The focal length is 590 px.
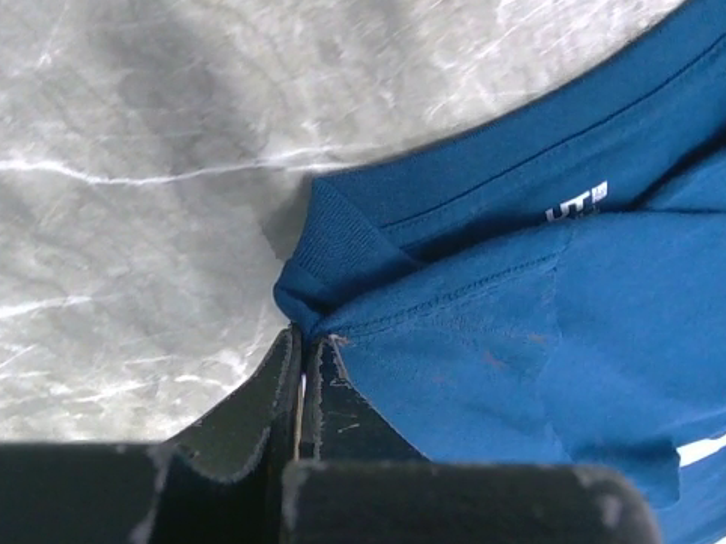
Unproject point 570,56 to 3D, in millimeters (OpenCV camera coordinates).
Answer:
(56, -58, 162)

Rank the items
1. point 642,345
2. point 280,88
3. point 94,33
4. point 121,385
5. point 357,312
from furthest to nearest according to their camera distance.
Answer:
point 642,345
point 121,385
point 357,312
point 280,88
point 94,33

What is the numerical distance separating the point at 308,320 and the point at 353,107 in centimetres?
5.7

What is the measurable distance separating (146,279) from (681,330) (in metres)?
0.20

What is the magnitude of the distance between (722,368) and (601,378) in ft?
0.21

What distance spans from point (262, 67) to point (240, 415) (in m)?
0.08

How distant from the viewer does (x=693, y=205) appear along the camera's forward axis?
19.7 cm

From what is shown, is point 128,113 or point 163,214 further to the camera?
point 163,214

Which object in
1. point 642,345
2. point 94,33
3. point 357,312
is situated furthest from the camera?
point 642,345

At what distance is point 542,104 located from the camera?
0.17m

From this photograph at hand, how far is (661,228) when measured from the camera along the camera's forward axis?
0.651 feet

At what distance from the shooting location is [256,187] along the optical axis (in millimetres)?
156

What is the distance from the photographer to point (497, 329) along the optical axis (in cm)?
19.2

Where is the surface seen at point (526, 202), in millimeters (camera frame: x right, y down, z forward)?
(49, -21, 180)

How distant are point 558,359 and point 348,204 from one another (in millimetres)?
114

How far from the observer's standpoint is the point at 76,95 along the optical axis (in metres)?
0.12

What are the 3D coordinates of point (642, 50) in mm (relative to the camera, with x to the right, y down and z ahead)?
(77, -61, 166)

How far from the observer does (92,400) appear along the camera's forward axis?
0.615ft

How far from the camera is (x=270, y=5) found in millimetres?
127

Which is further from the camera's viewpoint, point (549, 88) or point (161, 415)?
point (161, 415)

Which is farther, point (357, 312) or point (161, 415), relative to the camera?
point (161, 415)

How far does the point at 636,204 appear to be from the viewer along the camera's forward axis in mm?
197

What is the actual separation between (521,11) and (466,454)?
161 millimetres
